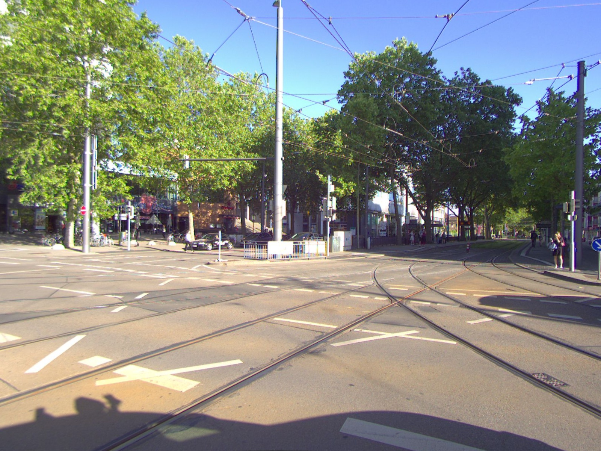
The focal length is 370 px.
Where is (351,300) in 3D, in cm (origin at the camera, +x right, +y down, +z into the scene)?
(120, 170, 878)

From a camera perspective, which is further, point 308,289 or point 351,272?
point 351,272

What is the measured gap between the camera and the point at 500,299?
30.2ft

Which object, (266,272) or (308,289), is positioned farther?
(266,272)

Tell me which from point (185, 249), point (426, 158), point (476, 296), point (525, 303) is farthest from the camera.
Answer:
point (426, 158)

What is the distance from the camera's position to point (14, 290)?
9.06m

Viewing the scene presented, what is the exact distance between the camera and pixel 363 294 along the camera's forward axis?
9.62 metres

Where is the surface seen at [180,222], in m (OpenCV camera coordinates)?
(-24.01, -0.64, 72.75)

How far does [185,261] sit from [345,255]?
409 inches

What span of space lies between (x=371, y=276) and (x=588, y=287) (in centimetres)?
641

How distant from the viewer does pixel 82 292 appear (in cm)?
922

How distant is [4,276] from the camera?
38.5 ft

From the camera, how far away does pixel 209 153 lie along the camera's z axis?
32546mm

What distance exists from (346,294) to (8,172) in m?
27.5

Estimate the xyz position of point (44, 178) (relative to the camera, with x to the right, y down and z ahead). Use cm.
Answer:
(-1873, -332, 2607)

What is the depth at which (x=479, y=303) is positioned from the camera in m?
8.70

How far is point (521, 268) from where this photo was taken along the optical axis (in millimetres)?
17205

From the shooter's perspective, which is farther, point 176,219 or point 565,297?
point 176,219

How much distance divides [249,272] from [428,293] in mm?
6845

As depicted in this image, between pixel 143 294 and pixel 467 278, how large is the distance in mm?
10749

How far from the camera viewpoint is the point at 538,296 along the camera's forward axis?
31.9 ft

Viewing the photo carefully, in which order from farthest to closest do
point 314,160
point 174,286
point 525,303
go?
point 314,160
point 174,286
point 525,303

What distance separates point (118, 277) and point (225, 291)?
4.80m
